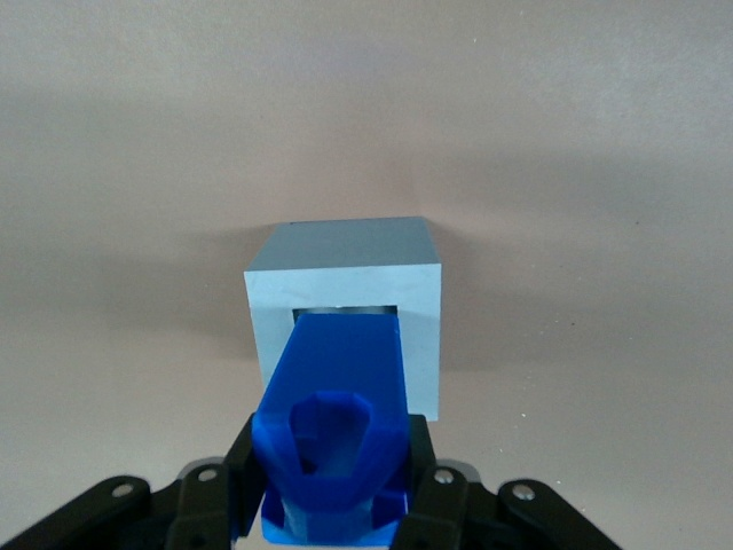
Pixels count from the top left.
Point (483, 36): more than 11 centimeters from the lens or not?
Yes
Along the viewing direction, how far away is point (647, 454)?
34.1 centimeters
farther from camera: point (622, 390) than point (267, 252)?
Yes
Q: distance between point (647, 454) and point (333, 199)?
31.0 centimeters
Say how far point (267, 252) is from point (174, 89).
10.9 centimeters
Quick one: depth of point (174, 89)?
24.2 centimeters
